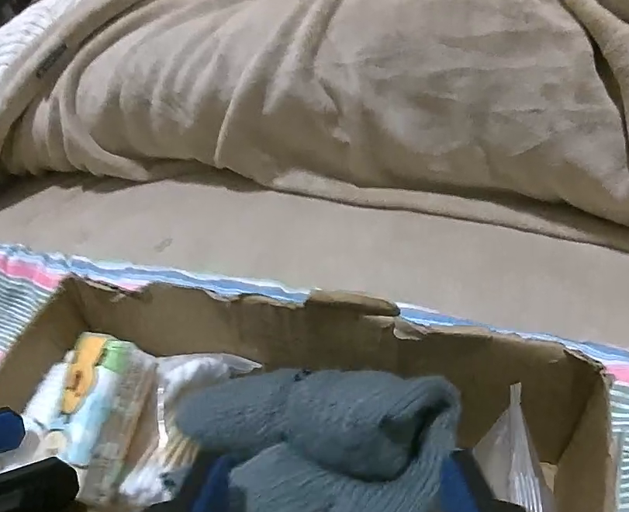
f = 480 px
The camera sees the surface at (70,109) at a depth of 45.3 cm.
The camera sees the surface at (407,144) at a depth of 34.3 cm.
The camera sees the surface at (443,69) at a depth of 30.9 cm.
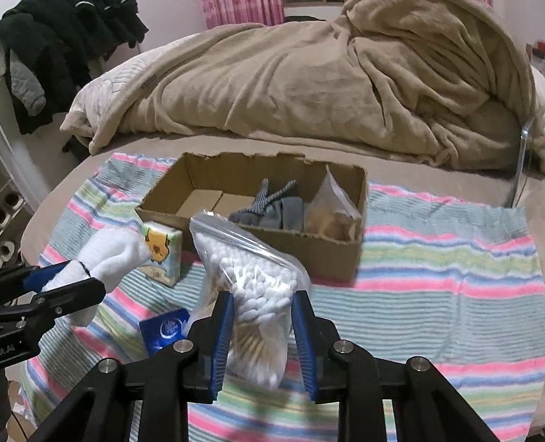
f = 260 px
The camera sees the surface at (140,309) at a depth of 25.7 cm.
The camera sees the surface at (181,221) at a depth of 25.7 cm.
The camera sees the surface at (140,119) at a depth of 58.2 cm.
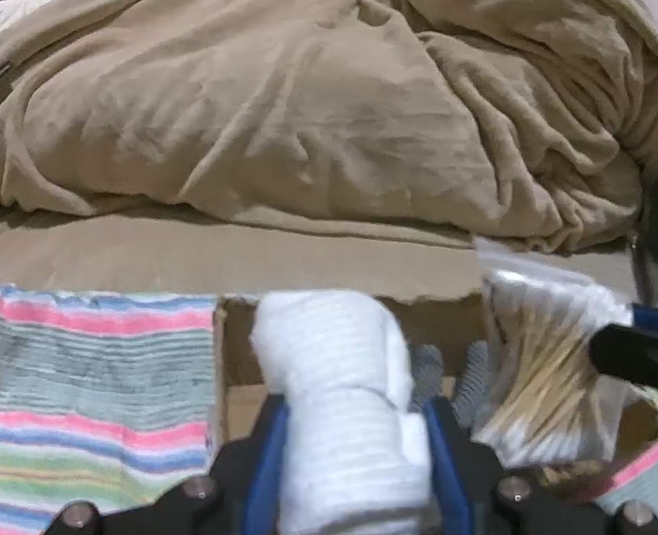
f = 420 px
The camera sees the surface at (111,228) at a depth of 38.2 cm.
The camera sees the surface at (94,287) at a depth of 32.2 cm.
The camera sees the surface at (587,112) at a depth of 42.5 cm.
